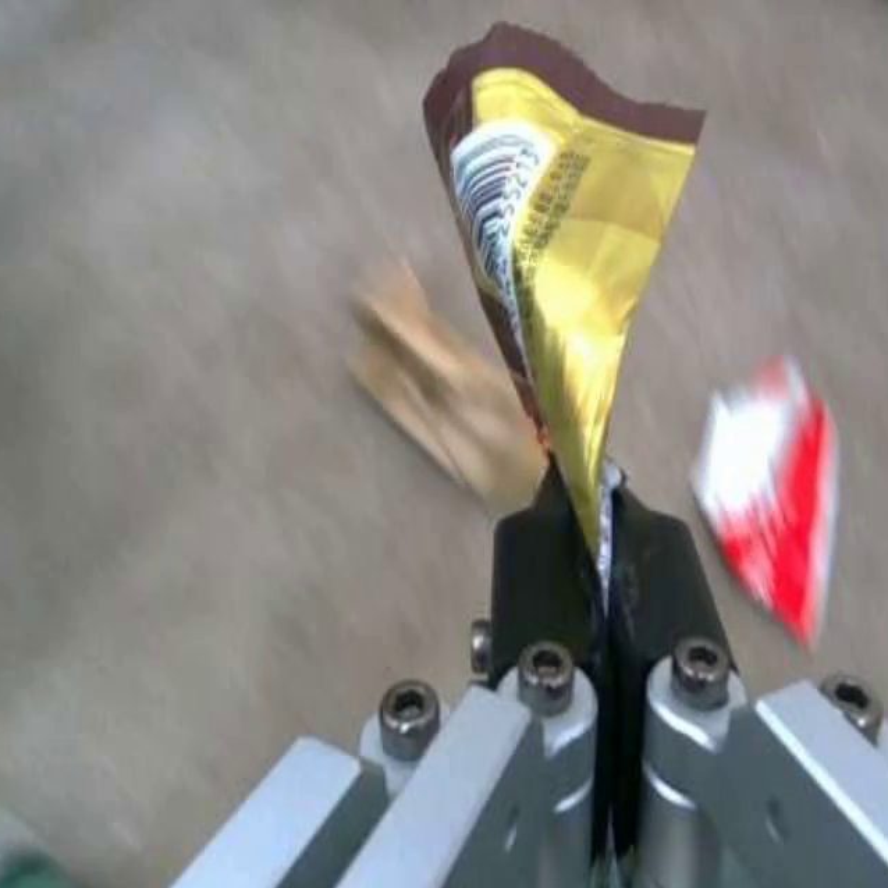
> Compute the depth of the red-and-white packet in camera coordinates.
It's 507 millimeters away.
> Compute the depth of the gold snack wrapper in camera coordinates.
It's 111 millimeters away.
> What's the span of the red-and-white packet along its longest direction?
Roughly 190 millimeters at its longest.
